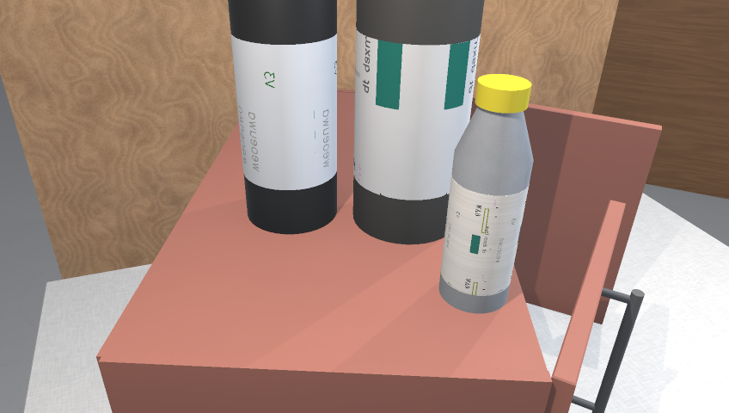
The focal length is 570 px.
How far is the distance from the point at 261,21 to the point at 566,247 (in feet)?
1.857

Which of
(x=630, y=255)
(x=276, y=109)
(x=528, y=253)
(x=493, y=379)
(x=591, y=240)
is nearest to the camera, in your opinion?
(x=493, y=379)

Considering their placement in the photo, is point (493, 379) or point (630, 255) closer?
point (493, 379)

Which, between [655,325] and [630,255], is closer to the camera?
[655,325]

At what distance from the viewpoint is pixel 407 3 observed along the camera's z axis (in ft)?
1.177

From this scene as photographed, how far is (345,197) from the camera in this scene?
51.1 centimetres

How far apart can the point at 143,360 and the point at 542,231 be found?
0.594m

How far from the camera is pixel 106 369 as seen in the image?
0.338m

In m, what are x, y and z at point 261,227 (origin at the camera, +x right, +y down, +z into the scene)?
(-0.083, 0.017, 0.462)

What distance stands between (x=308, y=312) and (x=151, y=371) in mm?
100

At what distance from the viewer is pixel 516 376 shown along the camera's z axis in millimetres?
333

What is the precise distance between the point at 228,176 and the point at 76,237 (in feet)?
2.032

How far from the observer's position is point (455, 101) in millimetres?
398

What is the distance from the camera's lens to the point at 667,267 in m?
0.954

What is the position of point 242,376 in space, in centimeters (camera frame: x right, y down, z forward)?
(-7.1, 10.0, 33.6)

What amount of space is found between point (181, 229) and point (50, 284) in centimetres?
54.2

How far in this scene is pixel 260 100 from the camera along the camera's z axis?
404 mm

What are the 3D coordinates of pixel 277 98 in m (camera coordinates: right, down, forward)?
(-0.061, -0.075, 0.400)

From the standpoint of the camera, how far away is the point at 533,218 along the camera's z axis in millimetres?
789

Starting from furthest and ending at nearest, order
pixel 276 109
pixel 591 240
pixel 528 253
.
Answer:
1. pixel 528 253
2. pixel 591 240
3. pixel 276 109

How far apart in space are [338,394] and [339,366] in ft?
0.062

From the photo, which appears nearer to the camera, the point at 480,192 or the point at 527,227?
the point at 480,192

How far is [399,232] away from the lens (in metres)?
0.444
